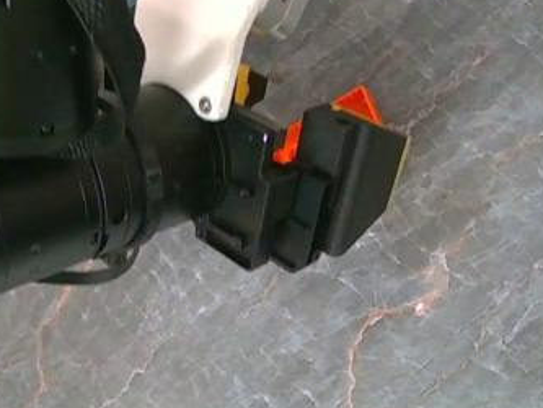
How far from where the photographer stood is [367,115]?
0.339 meters

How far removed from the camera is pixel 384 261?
0.337 m

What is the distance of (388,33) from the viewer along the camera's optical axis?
0.352 meters

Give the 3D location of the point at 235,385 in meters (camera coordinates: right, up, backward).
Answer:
(-0.022, -0.108, -0.370)

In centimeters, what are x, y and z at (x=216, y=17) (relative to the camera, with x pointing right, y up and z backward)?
(-2.0, 6.5, -22.8)

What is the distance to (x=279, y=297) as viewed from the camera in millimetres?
363

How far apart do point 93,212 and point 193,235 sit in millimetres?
198

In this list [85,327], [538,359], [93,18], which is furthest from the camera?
[85,327]

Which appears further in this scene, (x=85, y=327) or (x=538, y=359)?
(x=85, y=327)

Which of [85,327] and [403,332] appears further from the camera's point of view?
[85,327]

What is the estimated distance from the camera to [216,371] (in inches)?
14.89

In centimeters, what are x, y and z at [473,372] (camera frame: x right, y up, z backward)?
(9.8, -8.2, -30.9)

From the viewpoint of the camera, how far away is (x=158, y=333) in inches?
15.82

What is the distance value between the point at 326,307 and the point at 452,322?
68mm

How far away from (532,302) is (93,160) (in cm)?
21.2

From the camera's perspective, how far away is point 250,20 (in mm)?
225

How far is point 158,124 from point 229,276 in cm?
17.2

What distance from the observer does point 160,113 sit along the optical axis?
0.228 meters

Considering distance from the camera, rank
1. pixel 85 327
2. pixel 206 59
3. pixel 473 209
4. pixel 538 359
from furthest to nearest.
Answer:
pixel 85 327, pixel 473 209, pixel 538 359, pixel 206 59

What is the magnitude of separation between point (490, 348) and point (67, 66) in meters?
0.238

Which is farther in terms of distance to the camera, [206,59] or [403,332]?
[403,332]

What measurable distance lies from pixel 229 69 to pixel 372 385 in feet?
0.617

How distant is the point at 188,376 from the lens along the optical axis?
1.269 ft
